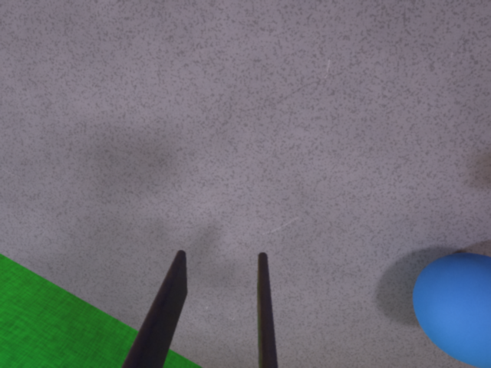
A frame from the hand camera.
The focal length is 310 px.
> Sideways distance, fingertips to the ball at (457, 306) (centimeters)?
From here, 10.9 cm right.
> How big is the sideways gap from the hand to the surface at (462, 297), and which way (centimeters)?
Just about 11.1 cm right.
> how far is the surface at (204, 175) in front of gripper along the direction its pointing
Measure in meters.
Looks like 0.081 m.
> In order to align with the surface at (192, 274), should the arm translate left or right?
Left for the surface at (192, 274).
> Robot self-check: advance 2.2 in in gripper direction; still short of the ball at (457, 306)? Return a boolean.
false
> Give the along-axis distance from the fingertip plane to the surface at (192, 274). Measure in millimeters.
Roughly 92 mm ahead of the tips.
